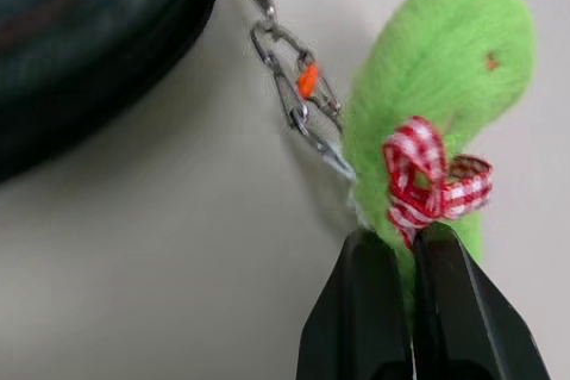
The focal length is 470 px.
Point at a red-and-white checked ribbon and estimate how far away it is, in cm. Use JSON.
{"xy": [431, 188], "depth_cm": 7.8}
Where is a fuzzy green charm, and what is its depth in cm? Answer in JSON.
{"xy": [449, 61], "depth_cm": 8.8}
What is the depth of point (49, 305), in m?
0.09
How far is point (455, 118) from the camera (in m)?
0.09
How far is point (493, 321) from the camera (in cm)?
6.8
